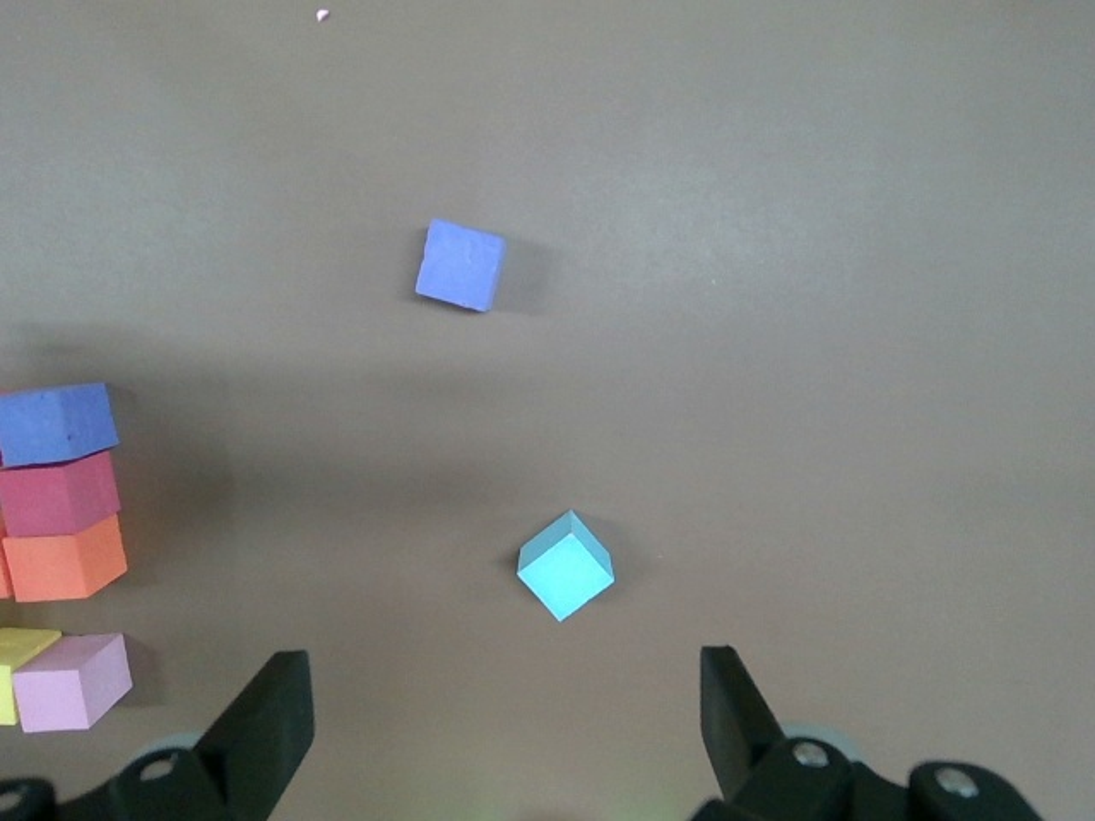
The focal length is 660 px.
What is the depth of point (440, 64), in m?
0.545
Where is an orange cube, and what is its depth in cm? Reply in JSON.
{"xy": [52, 568], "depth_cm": 56.4}
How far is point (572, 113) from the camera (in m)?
0.551
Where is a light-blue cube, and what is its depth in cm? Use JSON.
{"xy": [565, 565], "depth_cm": 56.8}
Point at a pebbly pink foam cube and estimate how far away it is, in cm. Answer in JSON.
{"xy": [65, 688], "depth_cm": 58.6}
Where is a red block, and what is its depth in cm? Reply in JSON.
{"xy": [55, 500], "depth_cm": 55.2}
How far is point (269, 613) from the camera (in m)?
0.640
